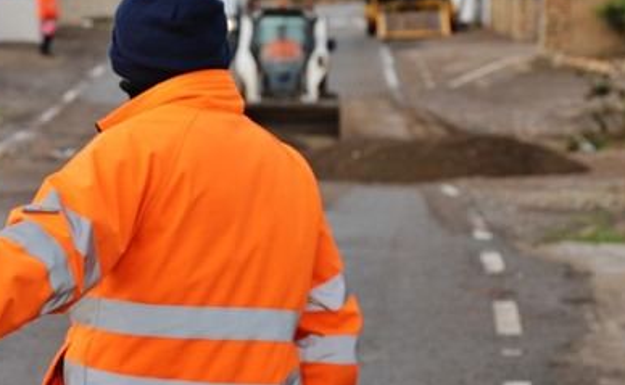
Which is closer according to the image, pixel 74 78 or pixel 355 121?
pixel 355 121

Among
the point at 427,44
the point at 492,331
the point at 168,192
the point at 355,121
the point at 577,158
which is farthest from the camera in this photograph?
the point at 427,44

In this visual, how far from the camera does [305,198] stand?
11.8 ft

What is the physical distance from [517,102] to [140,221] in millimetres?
25687

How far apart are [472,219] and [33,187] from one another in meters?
4.92

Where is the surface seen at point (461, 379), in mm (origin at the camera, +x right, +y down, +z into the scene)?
(726, 911, 8485)

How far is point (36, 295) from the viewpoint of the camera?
123 inches

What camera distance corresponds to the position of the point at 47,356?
29.4 ft

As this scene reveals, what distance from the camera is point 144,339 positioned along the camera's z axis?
11.0 feet

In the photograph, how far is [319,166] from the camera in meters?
20.0

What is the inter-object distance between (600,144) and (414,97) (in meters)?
8.50

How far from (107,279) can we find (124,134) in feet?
0.95

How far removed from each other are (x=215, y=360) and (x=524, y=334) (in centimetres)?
647

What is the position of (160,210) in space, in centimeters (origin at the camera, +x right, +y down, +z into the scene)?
(-29, 3, 331)

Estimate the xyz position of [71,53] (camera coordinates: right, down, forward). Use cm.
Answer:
(-582, -334, 4144)

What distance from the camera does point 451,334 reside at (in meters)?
9.67

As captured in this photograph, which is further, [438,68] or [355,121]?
[438,68]

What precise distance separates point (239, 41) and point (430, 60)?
35.6 ft

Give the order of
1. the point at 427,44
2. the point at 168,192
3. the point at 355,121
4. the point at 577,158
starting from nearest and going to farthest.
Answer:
the point at 168,192 → the point at 577,158 → the point at 355,121 → the point at 427,44

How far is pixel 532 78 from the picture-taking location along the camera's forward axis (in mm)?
31673

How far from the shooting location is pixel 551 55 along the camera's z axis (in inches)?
1346

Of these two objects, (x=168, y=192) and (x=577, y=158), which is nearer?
(x=168, y=192)

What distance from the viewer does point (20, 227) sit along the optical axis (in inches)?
125
